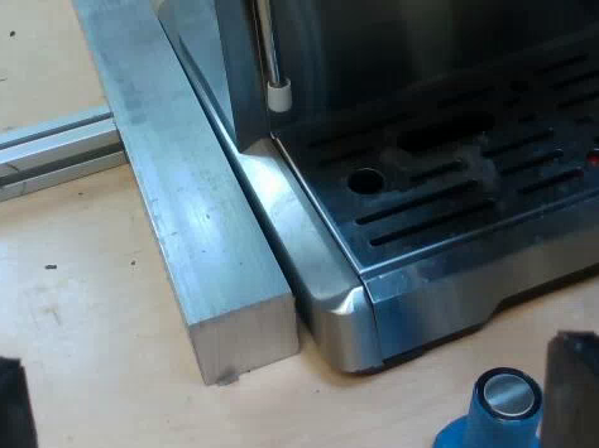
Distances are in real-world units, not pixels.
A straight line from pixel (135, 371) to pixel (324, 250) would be 12 centimetres long.
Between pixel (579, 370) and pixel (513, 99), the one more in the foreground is pixel (579, 370).
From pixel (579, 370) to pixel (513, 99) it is 34 centimetres.
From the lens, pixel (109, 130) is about 48 centimetres away.
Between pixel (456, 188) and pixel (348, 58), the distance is 9 centimetres.
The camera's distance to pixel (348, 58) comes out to 41 centimetres.
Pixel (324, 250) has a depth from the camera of 37 centimetres.
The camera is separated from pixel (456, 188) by 39 centimetres.
